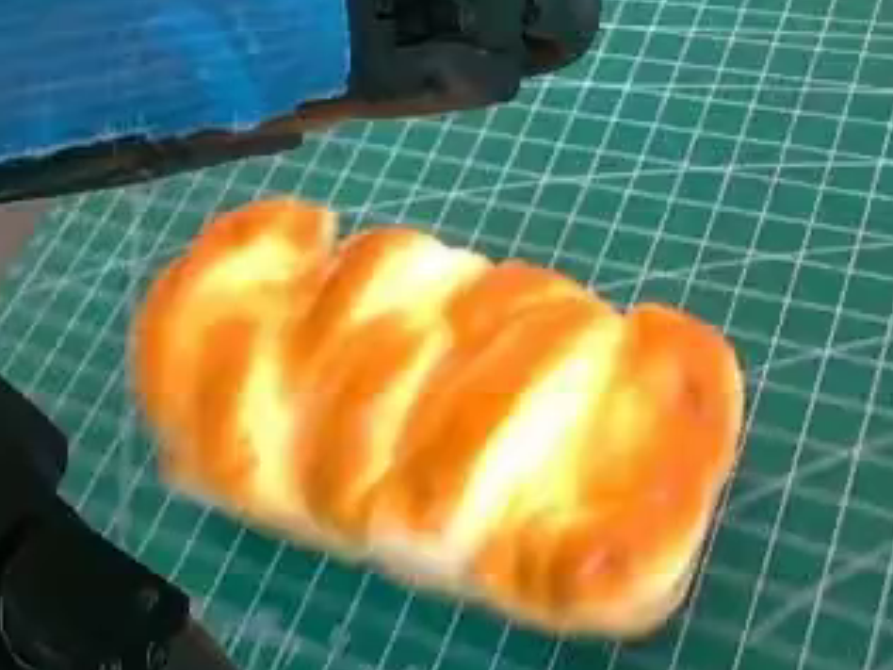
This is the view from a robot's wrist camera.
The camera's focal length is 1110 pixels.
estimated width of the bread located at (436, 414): 6.0 centimeters.
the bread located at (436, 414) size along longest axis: 11.0 centimeters.
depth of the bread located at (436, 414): 18.5 centimeters.
